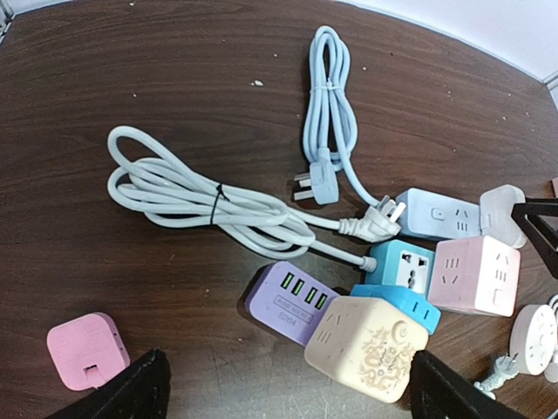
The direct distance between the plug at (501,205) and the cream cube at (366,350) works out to 8.4 inches.
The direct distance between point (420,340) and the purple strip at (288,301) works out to 3.9 inches.
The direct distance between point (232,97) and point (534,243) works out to 12.8 inches.
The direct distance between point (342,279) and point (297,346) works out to 2.8 inches.
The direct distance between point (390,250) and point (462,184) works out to 6.6 inches.
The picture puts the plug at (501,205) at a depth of 9.5 inches.
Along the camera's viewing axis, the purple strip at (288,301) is 8.4 inches out.
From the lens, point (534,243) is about 8.0 inches away.
